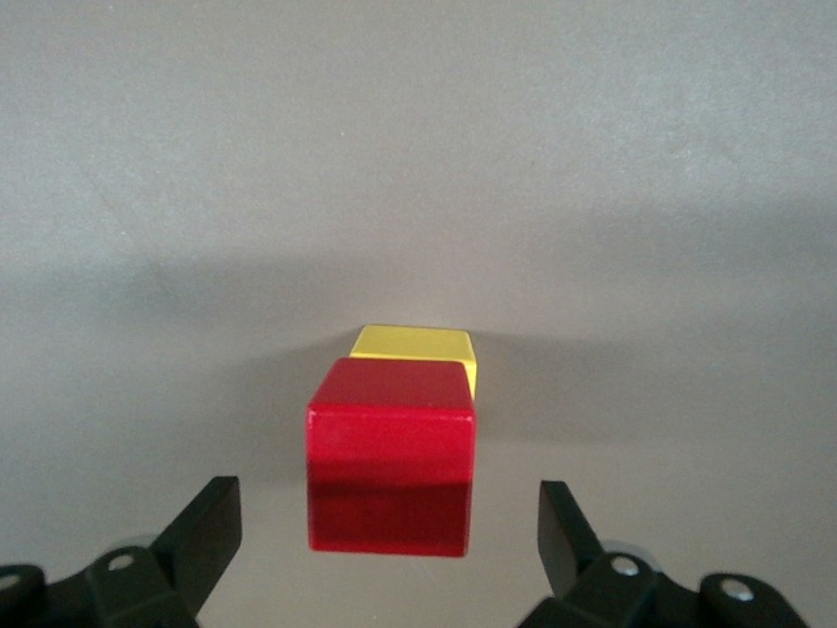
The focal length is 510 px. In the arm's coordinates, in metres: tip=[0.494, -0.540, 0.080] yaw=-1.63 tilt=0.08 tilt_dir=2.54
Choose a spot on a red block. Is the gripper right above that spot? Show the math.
Red block: pixel (390, 421)
Spot straight below the gripper: (390, 511)
Gap right in the image ≈ 0.001 m
Gap up in the image ≈ 0.034 m
Image right, in the arm's axes = (cos(yaw), sin(yaw)) = (cos(-1.63), sin(-1.63)) = (-0.059, -0.998)
Image up, in the arm's axes = (-sin(yaw), cos(yaw)) = (0.998, -0.059)
Move = gap right × image right + gap up × image up = 0.001 × (-0.059, -0.998) + 0.034 × (0.998, -0.059) = (0.034, -0.003) m
New position = tip + move = (0.494, -0.540) + (0.034, -0.003) = (0.528, -0.543) m
Length of the move = √(0.034² + (-0.003)²) = 0.034 m
Lined up (within 0.02 m)? 0.034 ≥ 0.02, so no
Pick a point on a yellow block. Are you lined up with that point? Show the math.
Yellow block: pixel (379, 340)
Spot straight below the gripper: (390, 511)
Gap right in the image ≈ -0.011 m
Gap up in the image ≈ 0.043 m
Image right, in the arm's axes = (cos(yaw), sin(yaw)) = (cos(-1.63), sin(-1.63)) = (-0.059, -0.998)
Image up, in the arm's axes = (-sin(yaw), cos(yaw)) = (0.998, -0.059)
Move = gap right × image right + gap up × image up = -0.011 × (-0.059, -0.998) + 0.043 × (0.998, -0.059) = (0.044, 0.008) m
New position = tip + move = (0.494, -0.540) + (0.044, 0.008) = (0.538, -0.532) m
Length of the move = √(0.044² + 0.008²) = 0.045 m
Lined up (within 0.02 m)? 0.045 ≥ 0.02, so no
